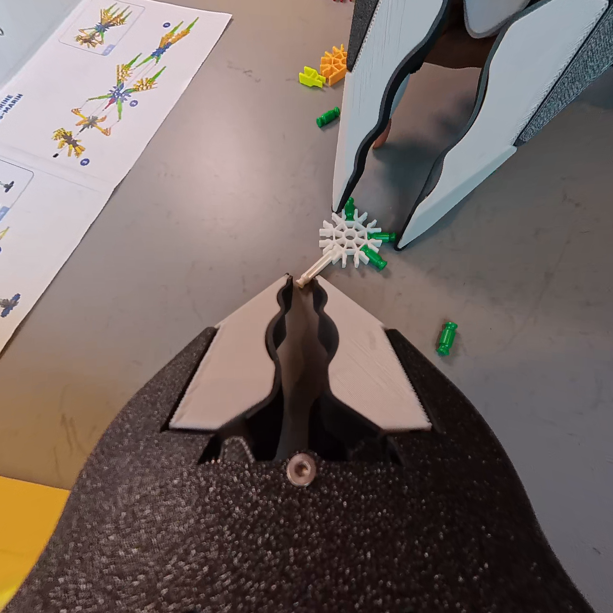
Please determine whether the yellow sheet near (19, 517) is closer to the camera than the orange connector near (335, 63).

yes

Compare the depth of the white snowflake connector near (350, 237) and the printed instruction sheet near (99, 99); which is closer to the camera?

the white snowflake connector

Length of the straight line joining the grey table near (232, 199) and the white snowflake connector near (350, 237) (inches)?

3 inches

